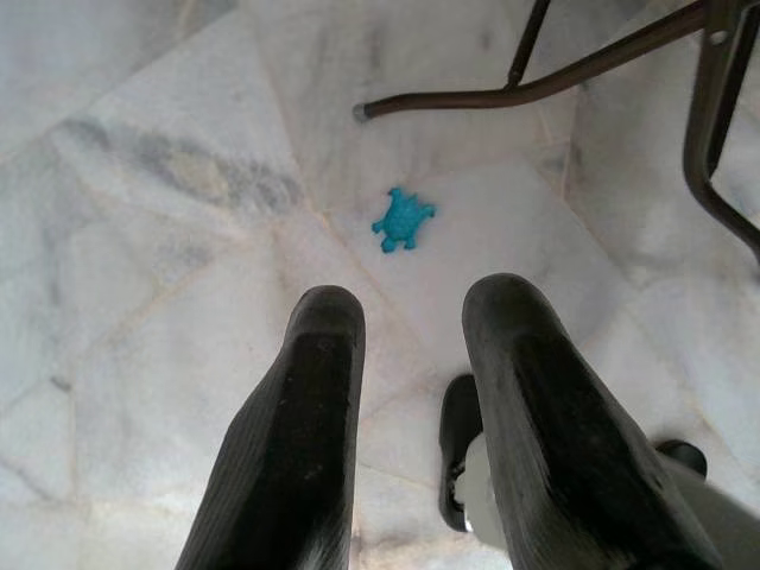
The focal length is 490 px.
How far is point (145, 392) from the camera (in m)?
0.676
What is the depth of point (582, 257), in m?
0.685
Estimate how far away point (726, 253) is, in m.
0.686
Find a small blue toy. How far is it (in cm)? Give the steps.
Location: (405, 216)
Edges: (383, 250), (416, 195)
Span in the image = sqrt((416 - 383)^2 + (250 - 195)^2) = 64 px
Actual span ≈ 9.0 cm
Distance from the camera = focal length * actual span / span in the image = 490 * 9.0 / 64 = 68.9 cm
